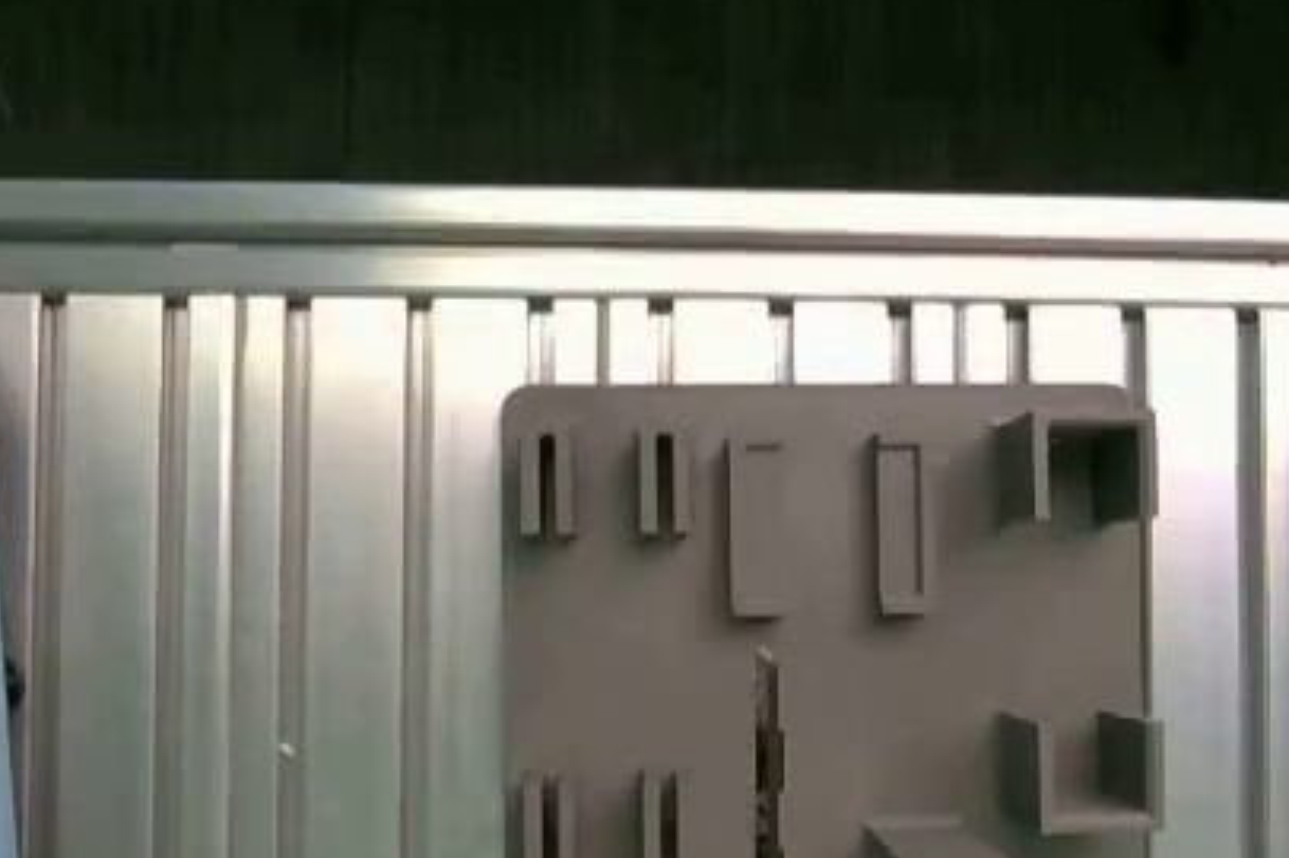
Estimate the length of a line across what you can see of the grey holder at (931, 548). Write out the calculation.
Real span ≈ 19.8 cm
Edges: (509, 732), (1154, 724)
Apparent span = sqrt((1154 - 509)^2 + (732 - 724)^2) = 645 px
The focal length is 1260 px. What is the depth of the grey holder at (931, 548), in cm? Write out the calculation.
Distance = focal length * real span / apparent span = 1260 * 19.8 / 645 = 38.7 cm
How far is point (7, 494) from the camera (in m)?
0.401
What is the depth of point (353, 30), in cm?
120.9
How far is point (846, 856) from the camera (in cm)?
40.5
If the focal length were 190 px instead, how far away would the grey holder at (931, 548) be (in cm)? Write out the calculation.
Distance = focal length * real span / apparent span = 190 * 19.8 / 645 = 5.8 cm
